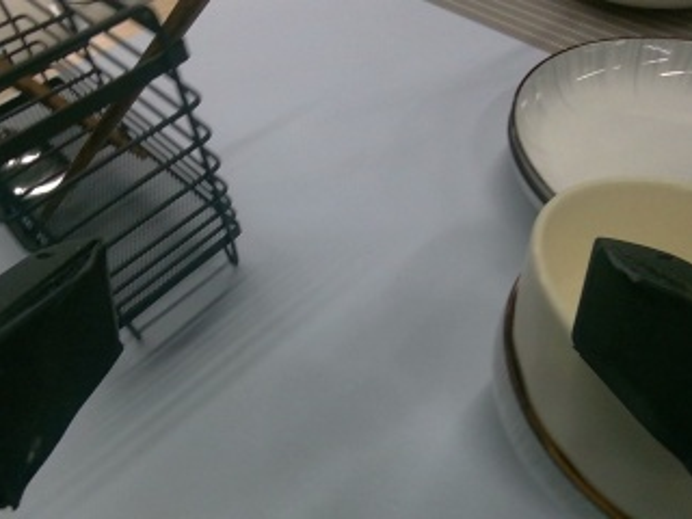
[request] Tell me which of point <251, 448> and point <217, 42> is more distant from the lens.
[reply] point <217, 42>
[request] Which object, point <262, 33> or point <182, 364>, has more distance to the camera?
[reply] point <262, 33>
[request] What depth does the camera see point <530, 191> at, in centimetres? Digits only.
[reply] 24.0
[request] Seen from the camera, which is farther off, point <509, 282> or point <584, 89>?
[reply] point <584, 89>
